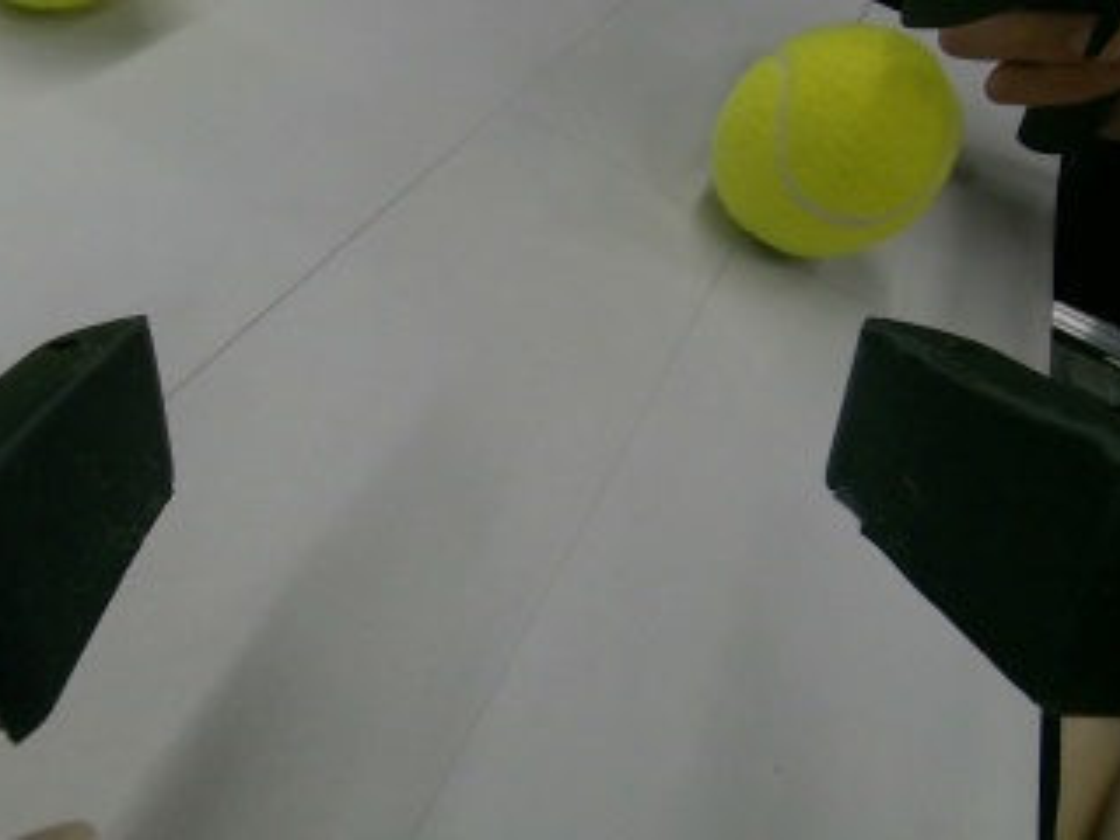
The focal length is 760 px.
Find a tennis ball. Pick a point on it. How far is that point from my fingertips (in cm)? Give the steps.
Where the fingertips would meet: at (484, 387), depth ≈ 10.8 cm
Tennis ball: at (841, 113), depth ≈ 20.4 cm
Ahead = object depth - fingertip depth = 20.4 - 10.8 = 9.6 cm
Right of the fingertips ≈ 10.1 cm
Down from the fingertips ≈ -7.8 cm
Distance = √(ahead² + right² + down²) = √(9.6² + 10.1² + (-7.8)²) = 16.0 cm
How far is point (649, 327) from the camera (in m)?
0.218
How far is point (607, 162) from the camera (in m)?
0.261
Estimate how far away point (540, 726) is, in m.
0.144
